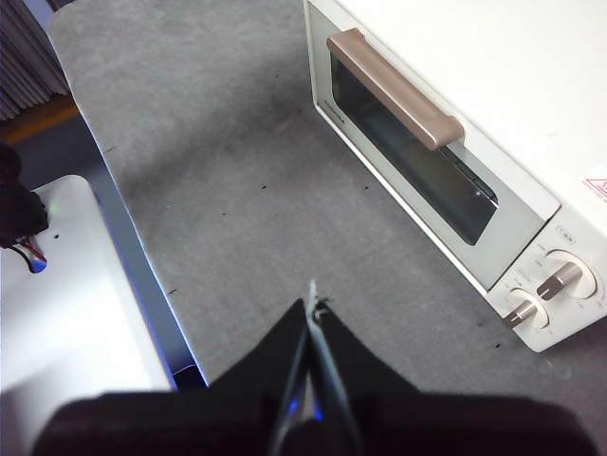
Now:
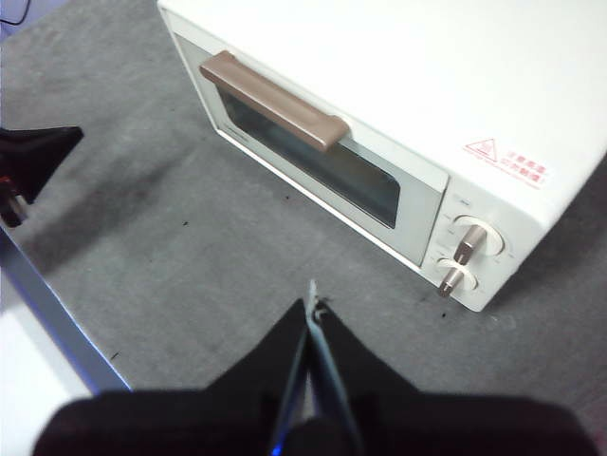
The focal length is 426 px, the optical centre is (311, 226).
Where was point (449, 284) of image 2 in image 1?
[519, 316]
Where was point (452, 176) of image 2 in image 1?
[564, 207]
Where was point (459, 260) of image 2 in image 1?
[542, 294]
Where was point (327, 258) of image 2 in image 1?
[392, 257]
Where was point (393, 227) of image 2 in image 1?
[472, 243]
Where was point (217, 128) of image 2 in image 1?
[316, 103]
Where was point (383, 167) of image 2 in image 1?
[487, 180]
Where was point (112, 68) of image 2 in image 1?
[229, 24]
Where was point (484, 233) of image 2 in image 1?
[579, 273]
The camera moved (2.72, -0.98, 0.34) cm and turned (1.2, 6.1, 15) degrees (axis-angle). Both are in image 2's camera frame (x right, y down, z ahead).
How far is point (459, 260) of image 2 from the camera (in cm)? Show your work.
In image 1: (542, 294)
Lens distortion: small
Without the rotation = (542, 294) rotated by (-1.2, -6.1, -15) degrees = (497, 246)
Disparity in x = 497 - 459 = 38 px
Pixels from centre = 497 - 311 = 186 px
Depth = (focal length × move right - pixels from centre × move ahead) / disparity = (426 × 2.72 - 186 × 0.34) / 38 = (1158.72 - 63.24) / 38 = 1095.48 / 38 = 28.8 cm
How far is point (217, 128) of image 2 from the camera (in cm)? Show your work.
In image 1: (316, 103)
Lens distortion: small
Without the rotation = (316, 103) rotated by (-1.2, -6.1, -15) degrees = (240, 120)
Disparity in x = 240 - 217 = 23 px
Pixels from centre = 240 - 311 = -71 px
Depth = (focal length × move right - pixels from centre × move ahead) / disparity = (426 × 2.72 - (-71) × 0.34) / 23 = (1158.72 - (-24.14)) / 23 = 1182.86 / 23 = 51.4 cm
